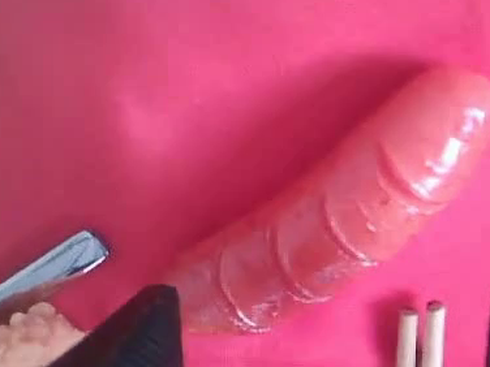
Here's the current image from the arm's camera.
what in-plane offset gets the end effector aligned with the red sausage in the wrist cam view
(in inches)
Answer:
Right 0.1 inches, up 0.5 inches.
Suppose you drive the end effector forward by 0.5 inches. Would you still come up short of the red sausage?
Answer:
Yes.
